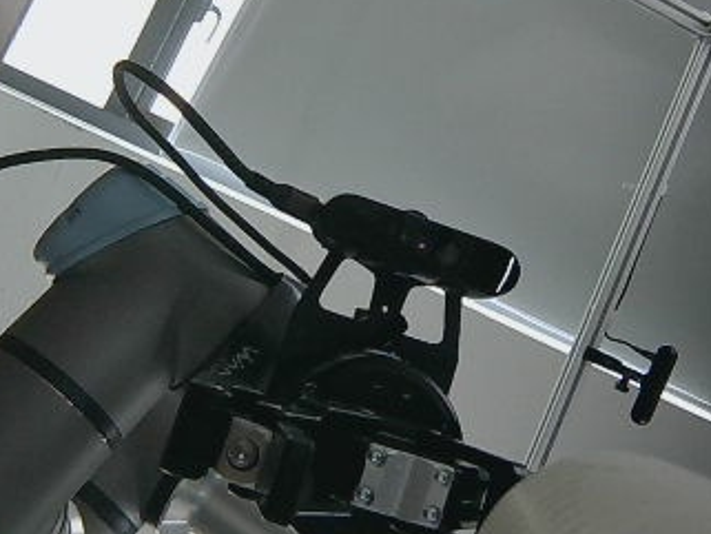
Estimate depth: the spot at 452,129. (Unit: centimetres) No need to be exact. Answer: 279 centimetres
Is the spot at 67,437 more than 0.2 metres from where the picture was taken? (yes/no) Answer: yes
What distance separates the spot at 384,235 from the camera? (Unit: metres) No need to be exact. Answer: 0.42 metres
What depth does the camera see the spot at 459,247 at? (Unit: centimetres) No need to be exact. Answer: 43 centimetres
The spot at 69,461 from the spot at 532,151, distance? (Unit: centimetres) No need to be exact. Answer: 243 centimetres
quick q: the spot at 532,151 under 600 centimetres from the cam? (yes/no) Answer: yes
